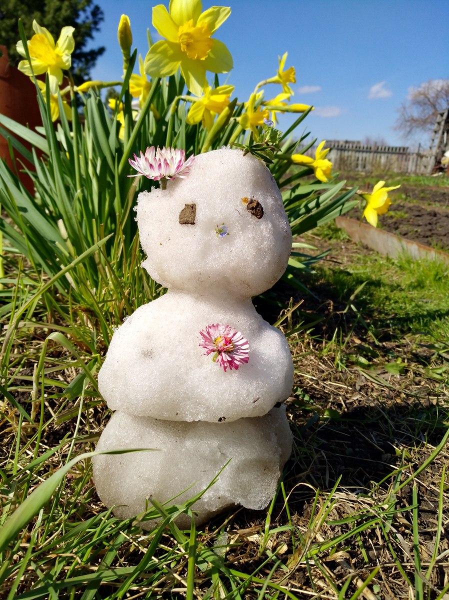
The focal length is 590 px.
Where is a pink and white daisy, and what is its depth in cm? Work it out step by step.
Position in the image: (161, 164)
Endpoints: (131, 165), (191, 163)
Apparent size = √((191 - 131)² + (165 - 163)²) = 60 px
Physical size ≈ 4.2 cm
Distance from the camera = focal length × physical size / apparent size = 590 × 4.2 / 60 = 41.3 cm
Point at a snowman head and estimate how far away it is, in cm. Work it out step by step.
Position in the image: (216, 227)
Endpoints: (143, 248), (283, 209)
Apparent size = √((283 - 143)² + (248 - 209)²) = 145 px
Physical size ≈ 10.0 cm
Distance from the camera = focal length × physical size / apparent size = 590 × 10.0 / 145 = 40.7 cm
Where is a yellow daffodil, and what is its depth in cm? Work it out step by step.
Position in the image: (48, 54)
Endpoints: (41, 74), (63, 27)
Apparent size = √((63 - 41)² + (74 - 27)²) = 52 px
Physical size ≈ 5.3 cm
Distance from the camera = focal length × physical size / apparent size = 590 × 5.3 / 52 = 60.1 cm
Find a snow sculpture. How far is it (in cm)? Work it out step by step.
Position in the image: (201, 346)
Endpoints: (180, 523), (226, 148)
Apparent size = √((226 - 180)² + (523 - 148)²) = 378 px
Physical size ≈ 26.5 cm
Distance from the camera = focal length × physical size / apparent size = 590 × 26.5 / 378 = 41.4 cm
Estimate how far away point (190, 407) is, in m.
0.40
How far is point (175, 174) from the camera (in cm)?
40.6
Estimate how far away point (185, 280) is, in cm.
41.2
